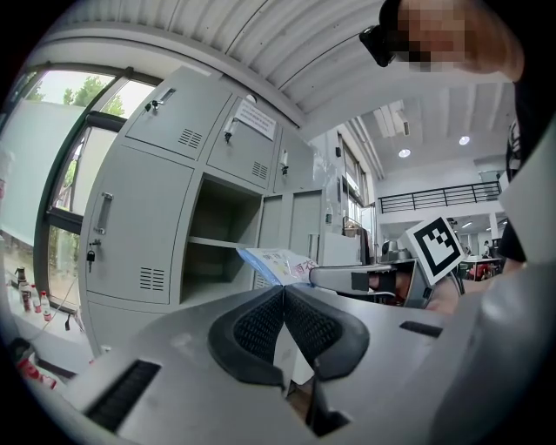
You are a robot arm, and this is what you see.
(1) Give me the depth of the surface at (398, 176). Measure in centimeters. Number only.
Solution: 435.7
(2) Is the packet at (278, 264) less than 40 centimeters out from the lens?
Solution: Yes.
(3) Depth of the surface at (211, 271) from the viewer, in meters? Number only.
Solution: 0.720
